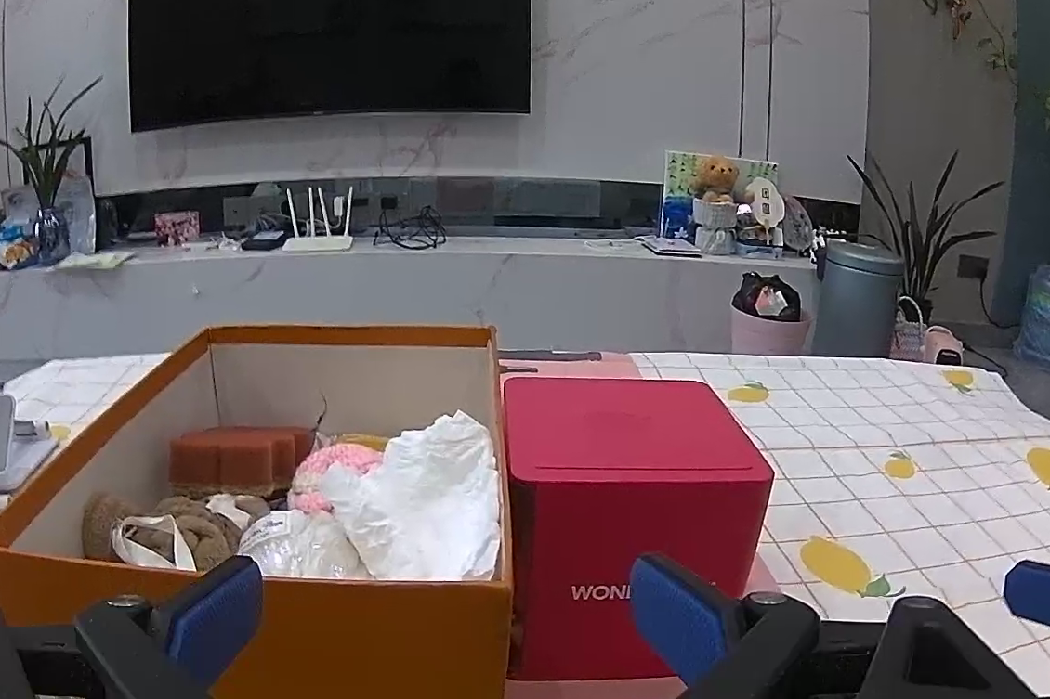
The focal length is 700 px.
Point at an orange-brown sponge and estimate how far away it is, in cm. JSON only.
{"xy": [234, 456], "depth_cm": 37.2}
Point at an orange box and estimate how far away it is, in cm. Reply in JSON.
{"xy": [350, 653], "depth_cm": 21.4}
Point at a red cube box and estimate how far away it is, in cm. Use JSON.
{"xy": [629, 514], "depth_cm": 27.1}
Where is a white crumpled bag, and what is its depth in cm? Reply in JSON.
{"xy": [420, 500], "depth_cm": 31.8}
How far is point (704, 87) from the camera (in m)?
1.830
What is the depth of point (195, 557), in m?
0.304
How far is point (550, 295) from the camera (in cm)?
183.5
